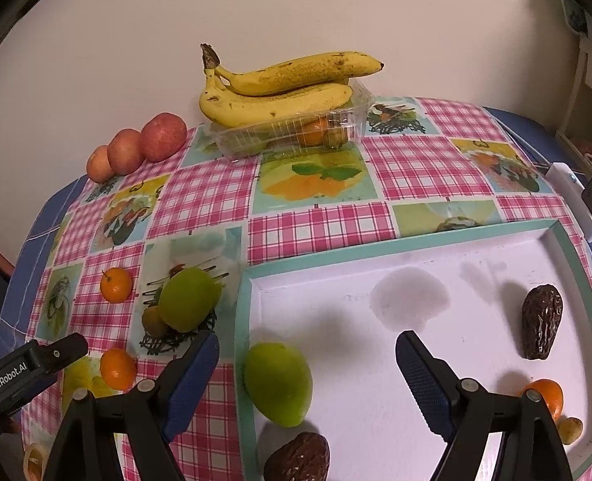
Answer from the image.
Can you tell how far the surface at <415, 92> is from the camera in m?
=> approx. 0.334 metres
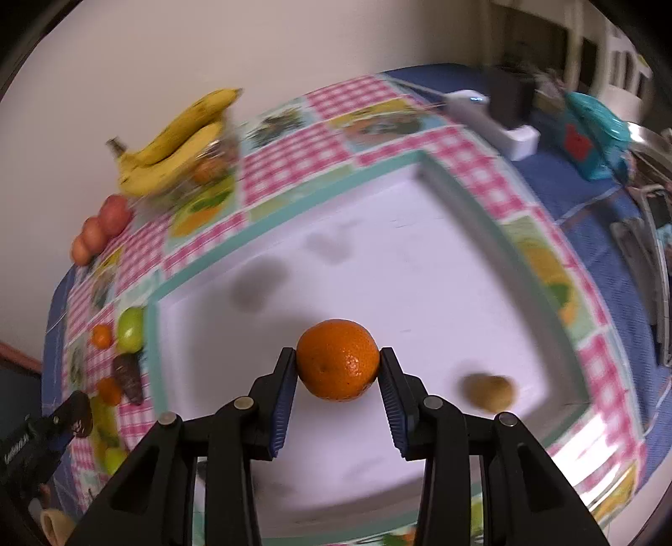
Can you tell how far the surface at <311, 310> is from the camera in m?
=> approx. 0.184 metres
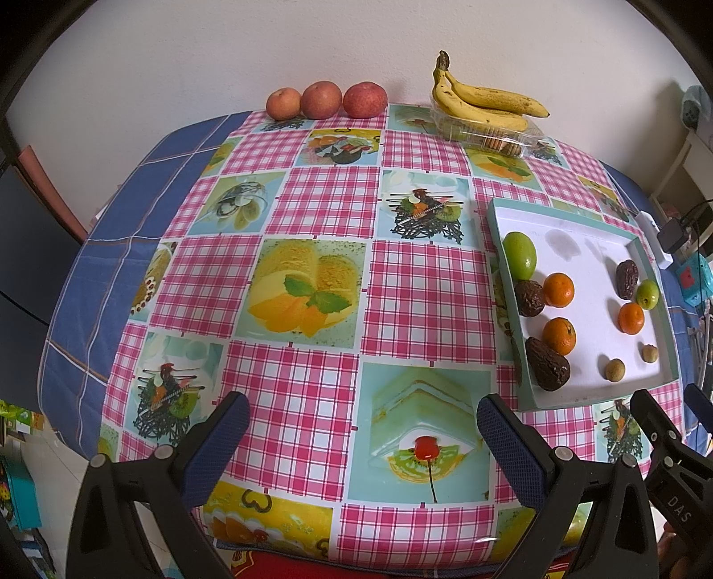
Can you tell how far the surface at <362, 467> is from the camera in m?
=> approx. 0.185 metres
